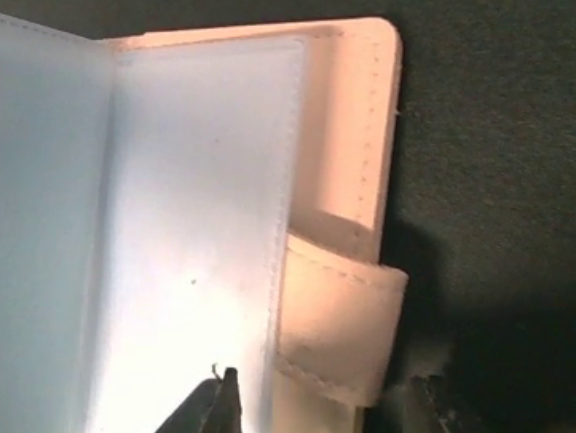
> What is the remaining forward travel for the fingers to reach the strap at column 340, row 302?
0.009 meters or so.
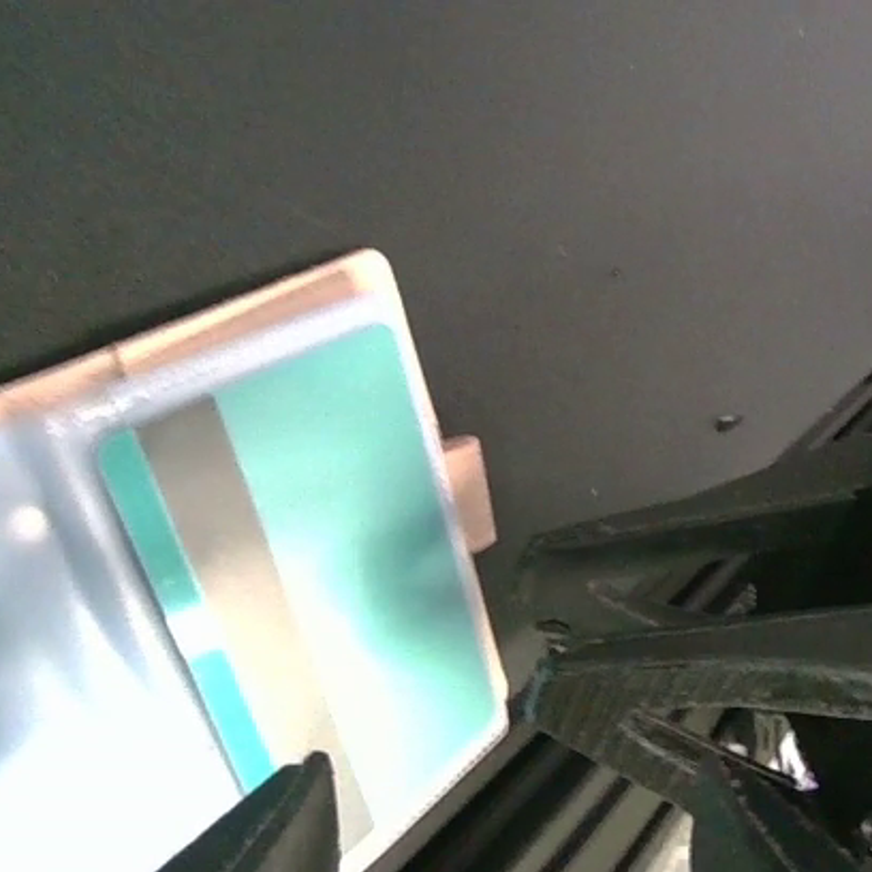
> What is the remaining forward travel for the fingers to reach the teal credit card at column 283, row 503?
0.048 meters or so.
